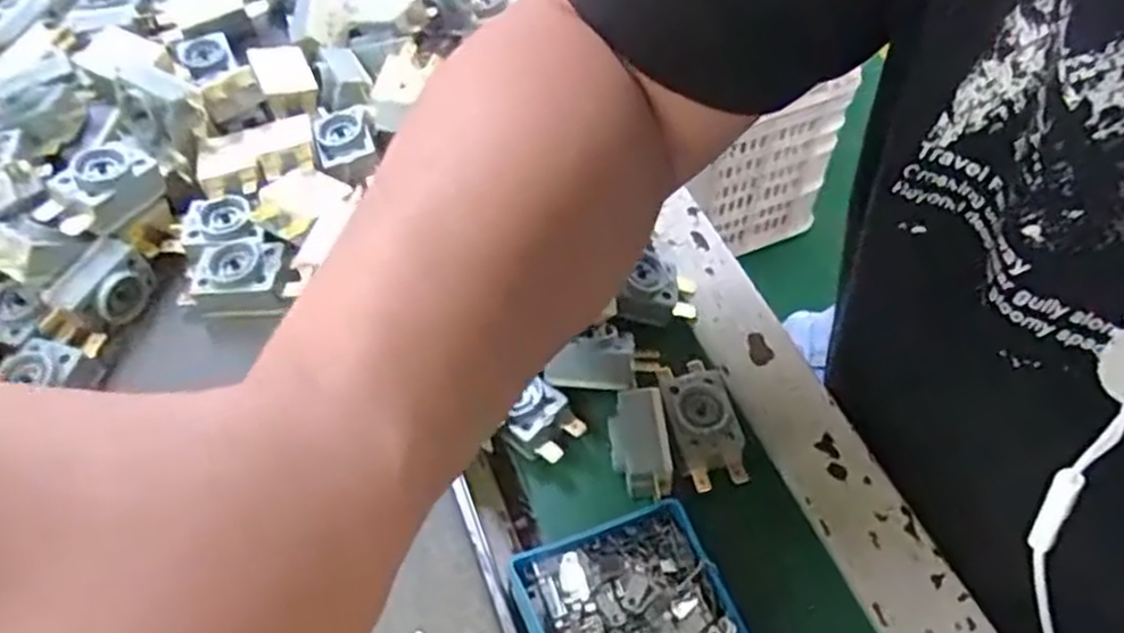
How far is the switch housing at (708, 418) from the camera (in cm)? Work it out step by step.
Edge pixels: (693, 359), (734, 484)
True size ≈ 5.6 cm
Size in pixels = √((734 - 693)² + (484 - 359)²) = 132 px
Focal length ≈ 810 px
Distance from the camera = focal length · true size / size in pixels = 810 · 5.6 / 132 = 34.4 cm
